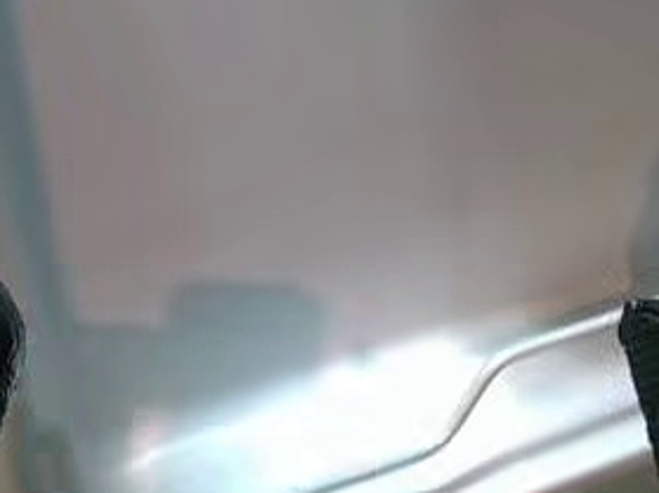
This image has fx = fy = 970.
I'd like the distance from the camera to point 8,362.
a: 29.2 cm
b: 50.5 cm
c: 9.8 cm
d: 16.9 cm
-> c
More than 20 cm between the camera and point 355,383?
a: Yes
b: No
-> a
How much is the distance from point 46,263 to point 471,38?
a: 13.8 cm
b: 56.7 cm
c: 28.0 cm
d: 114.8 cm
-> a
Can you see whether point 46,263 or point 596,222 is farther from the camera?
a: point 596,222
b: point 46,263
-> a
